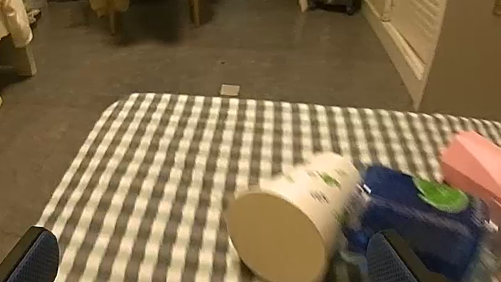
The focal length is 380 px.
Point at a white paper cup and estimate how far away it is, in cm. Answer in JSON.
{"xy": [285, 225], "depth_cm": 20.6}
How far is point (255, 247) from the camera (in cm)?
22.8
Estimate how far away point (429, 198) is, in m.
0.201
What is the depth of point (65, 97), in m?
1.416
